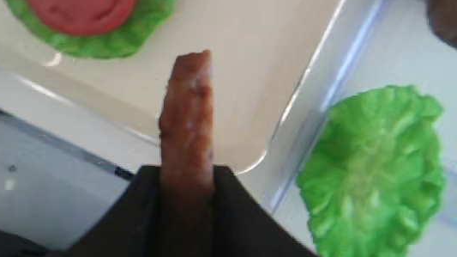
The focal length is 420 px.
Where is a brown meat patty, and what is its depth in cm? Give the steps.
Location: (187, 122)
Endpoints: (161, 187), (213, 188)
Size in pixels = sqrt((213 - 161)^2 + (188 - 187)^2) = 52 px
Actual size: about 1.3 cm
Distance = focal length * actual size / size in pixels = 420 * 1.3 / 52 = 10.5 cm
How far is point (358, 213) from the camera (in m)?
0.23
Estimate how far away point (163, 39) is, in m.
0.28
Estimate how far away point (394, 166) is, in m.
0.22
